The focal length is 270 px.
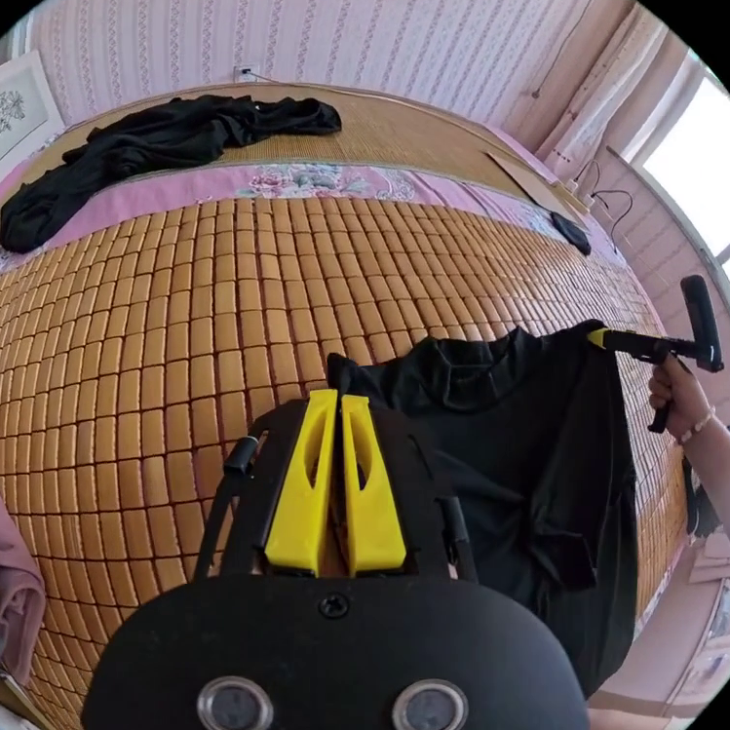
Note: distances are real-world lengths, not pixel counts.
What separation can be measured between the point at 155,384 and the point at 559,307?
578 mm

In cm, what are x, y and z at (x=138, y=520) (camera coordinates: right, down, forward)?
(-17.3, 11.7, 14.2)

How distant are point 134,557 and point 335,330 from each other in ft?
0.879

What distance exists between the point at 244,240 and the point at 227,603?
33.7 cm

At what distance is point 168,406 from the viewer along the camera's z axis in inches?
7.46

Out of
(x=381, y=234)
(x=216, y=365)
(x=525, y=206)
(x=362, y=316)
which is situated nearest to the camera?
(x=216, y=365)

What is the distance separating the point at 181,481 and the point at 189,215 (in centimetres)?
32.7

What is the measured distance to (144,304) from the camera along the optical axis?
222 millimetres

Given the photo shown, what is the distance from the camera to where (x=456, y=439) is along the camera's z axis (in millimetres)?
256

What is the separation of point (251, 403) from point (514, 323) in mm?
341

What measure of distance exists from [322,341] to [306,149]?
45.0cm

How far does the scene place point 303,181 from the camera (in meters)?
0.378

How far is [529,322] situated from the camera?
14.11 inches

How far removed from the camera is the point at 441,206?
43.4 centimetres

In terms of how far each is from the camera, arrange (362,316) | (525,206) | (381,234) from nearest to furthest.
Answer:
(362,316) < (381,234) < (525,206)

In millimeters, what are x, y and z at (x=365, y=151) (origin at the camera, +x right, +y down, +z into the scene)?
(10, -458, 492)

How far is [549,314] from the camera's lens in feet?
1.271

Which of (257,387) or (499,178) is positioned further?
(499,178)

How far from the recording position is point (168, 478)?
166 millimetres

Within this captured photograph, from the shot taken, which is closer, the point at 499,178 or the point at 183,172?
the point at 183,172

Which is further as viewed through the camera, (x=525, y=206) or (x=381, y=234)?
(x=525, y=206)

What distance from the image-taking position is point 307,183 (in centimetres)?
37.7

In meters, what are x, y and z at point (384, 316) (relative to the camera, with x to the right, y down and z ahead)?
(0.021, -0.052, 0.288)
